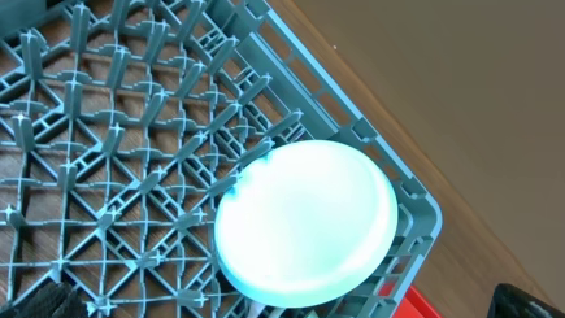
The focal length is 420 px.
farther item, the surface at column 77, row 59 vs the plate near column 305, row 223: The surface at column 77, row 59
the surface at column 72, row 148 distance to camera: 16.4 in
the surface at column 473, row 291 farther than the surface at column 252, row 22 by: 5.5 in
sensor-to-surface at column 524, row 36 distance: 18.5 in
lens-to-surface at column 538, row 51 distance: 18.5 in
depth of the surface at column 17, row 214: 14.9 in
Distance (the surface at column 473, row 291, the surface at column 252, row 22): 19.8 in
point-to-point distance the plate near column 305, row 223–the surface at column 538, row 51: 13.2 in
